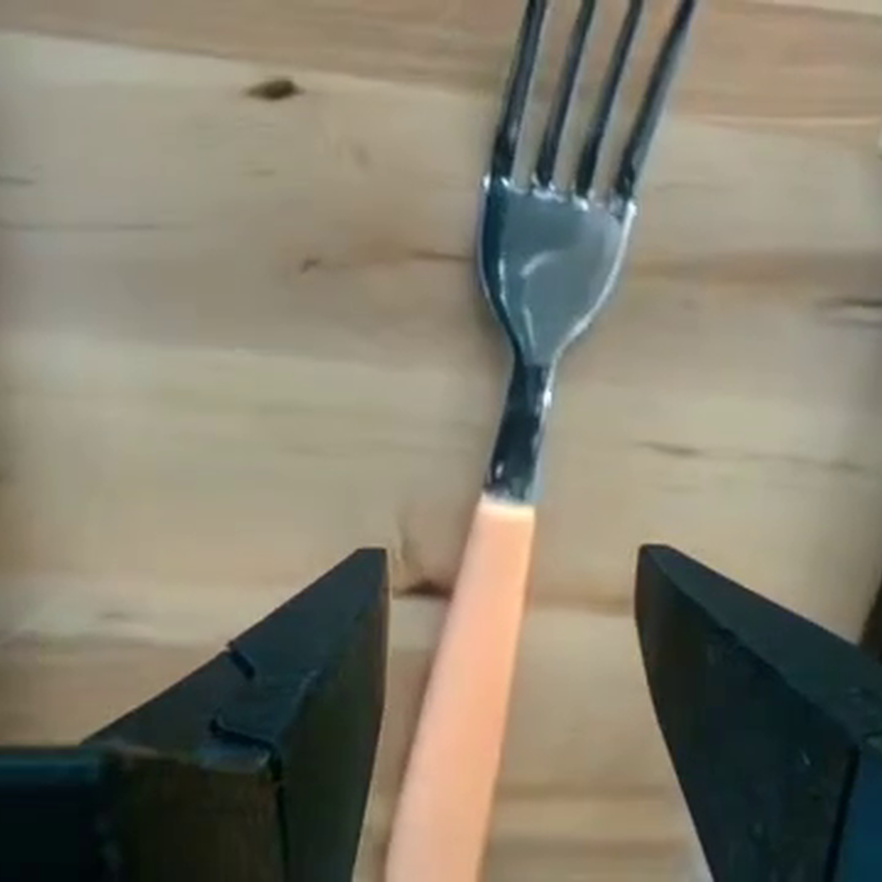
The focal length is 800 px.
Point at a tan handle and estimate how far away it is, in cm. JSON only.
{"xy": [456, 755], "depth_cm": 15.5}
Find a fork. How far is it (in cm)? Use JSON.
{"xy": [554, 221], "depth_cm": 12.6}
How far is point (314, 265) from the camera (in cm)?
12.6
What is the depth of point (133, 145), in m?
0.118
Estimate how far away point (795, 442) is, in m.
0.144
